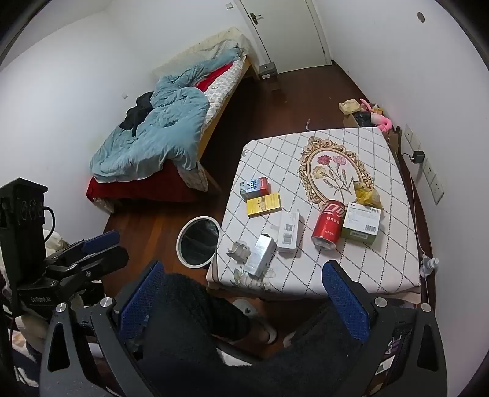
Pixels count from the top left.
Locate a yellow box with one point. (Use can't see it if it's out of view.)

(x=263, y=204)

What's the distance to the red can from the camera position? (Use can't see it if it's out of view.)

around 39.0 cm

Find the green box and give the pixel. (Use can't see it if it's out of view.)

(x=361, y=223)

